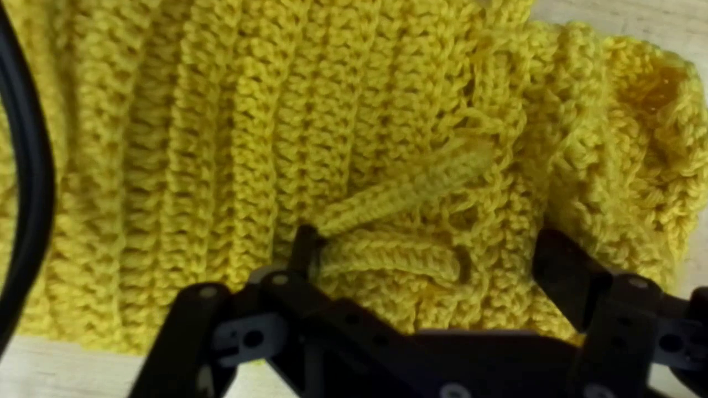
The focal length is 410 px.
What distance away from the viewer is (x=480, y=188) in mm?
151

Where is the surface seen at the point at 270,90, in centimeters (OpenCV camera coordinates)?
(-3.0, -3.8, 14.4)

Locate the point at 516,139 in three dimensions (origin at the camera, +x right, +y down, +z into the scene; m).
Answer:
(0.060, -0.022, 0.150)

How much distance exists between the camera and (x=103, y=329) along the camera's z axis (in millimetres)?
137

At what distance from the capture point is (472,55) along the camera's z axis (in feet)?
0.483

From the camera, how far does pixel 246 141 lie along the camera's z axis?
144 millimetres

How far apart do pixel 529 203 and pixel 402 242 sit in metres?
0.051

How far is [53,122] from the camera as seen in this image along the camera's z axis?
12.7cm

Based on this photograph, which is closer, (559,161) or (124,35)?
(124,35)

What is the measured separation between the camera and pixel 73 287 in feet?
0.433

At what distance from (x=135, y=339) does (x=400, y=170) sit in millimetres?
112

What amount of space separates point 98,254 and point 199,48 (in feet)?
0.240

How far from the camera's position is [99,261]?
0.417 ft

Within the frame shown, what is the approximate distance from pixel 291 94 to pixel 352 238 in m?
0.056

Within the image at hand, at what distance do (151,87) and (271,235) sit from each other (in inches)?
2.46

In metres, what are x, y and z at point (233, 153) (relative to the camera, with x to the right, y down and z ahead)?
(-0.043, -0.016, 0.144)

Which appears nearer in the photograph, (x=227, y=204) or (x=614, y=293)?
(x=614, y=293)

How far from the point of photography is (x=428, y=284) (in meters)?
0.152

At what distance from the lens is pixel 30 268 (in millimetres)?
122

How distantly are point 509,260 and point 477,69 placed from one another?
0.072m

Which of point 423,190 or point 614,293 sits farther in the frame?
point 423,190
